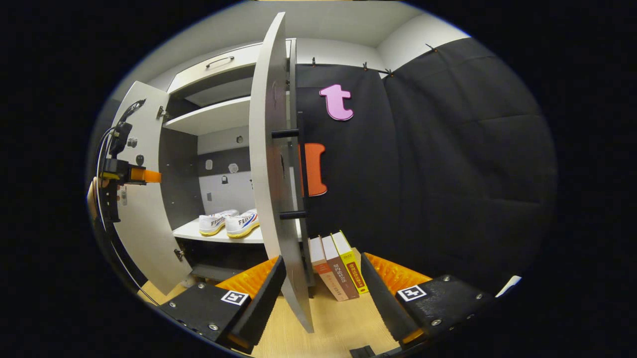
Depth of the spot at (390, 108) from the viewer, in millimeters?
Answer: 878 millimeters.
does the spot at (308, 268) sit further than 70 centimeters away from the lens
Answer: no
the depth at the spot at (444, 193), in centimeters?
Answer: Approximately 63.4 centimeters.
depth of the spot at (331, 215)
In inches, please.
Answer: I'd estimate 32.4 inches.
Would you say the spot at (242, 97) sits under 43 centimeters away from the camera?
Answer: no
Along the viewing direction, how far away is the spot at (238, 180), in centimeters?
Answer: About 65.3 centimeters from the camera.
